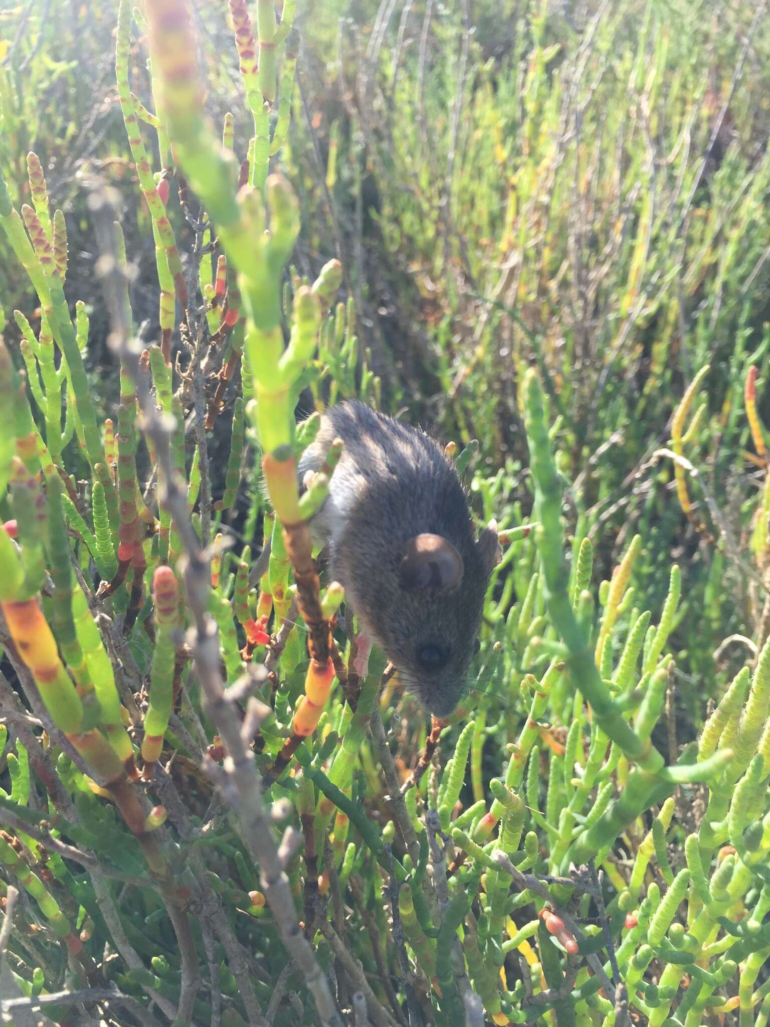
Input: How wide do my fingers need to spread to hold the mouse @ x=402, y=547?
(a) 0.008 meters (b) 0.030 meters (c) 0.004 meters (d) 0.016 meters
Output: (b) 0.030 meters
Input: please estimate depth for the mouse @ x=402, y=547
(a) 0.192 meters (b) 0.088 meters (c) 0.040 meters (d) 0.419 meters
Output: (a) 0.192 meters
